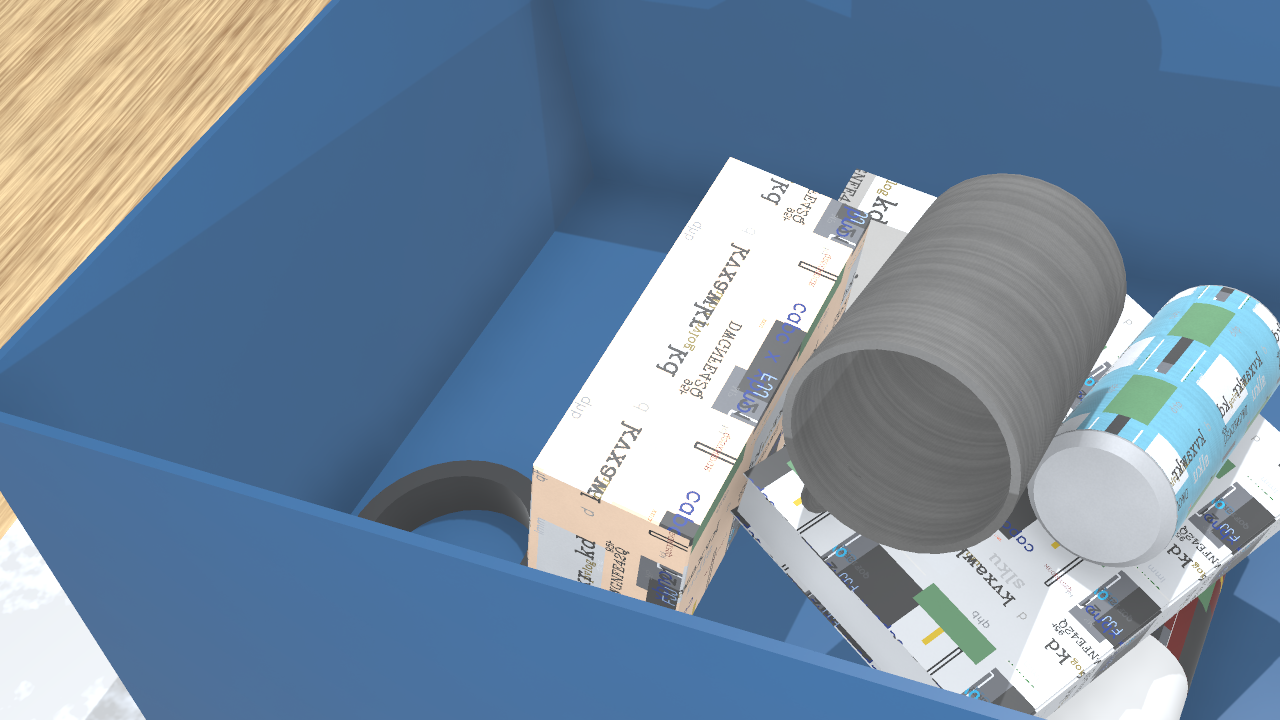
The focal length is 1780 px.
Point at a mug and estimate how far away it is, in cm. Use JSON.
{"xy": [980, 316], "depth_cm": 53.5}
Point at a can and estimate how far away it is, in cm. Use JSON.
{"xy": [1158, 427], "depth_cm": 60.2}
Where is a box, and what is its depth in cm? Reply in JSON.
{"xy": [693, 391], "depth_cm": 62.4}
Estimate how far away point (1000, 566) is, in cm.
62.0
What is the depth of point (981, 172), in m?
0.859
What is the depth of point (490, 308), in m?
0.914
